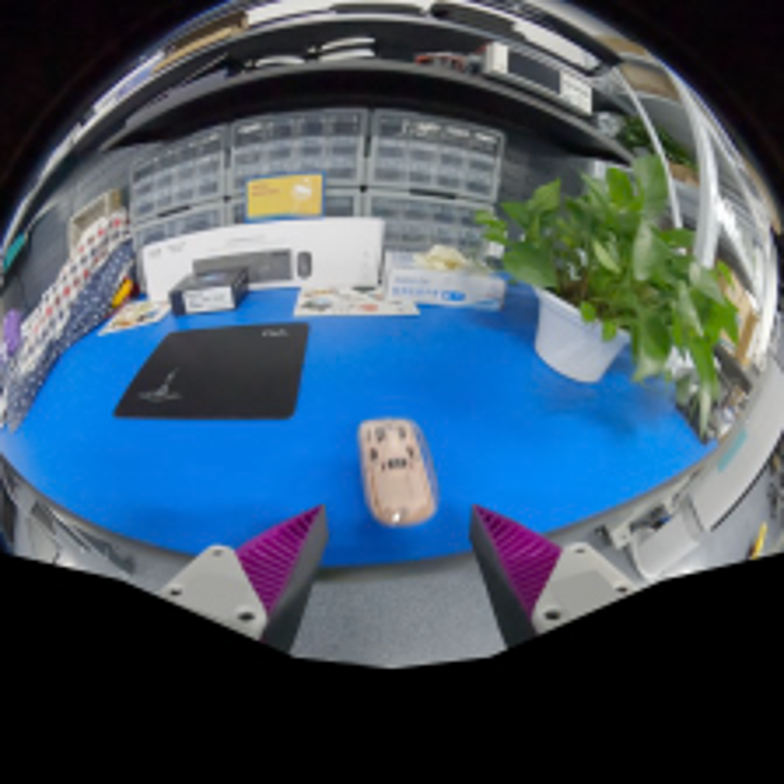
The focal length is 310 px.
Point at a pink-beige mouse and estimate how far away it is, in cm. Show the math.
Position in the image: (397, 470)
Endpoints: (362, 476), (431, 468)
Apparent size = sqrt((431 - 362)^2 + (476 - 468)^2) = 69 px
Physical size ≈ 5.7 cm
Distance = focal length * physical size / apparent size = 310 * 5.7 / 69 = 25.6 cm
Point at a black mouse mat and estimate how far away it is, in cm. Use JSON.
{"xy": [215, 369], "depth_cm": 34.8}
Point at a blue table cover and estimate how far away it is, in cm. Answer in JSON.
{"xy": [491, 386], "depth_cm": 37.1}
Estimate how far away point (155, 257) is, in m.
0.455
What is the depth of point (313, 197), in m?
0.461
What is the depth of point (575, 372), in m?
0.396
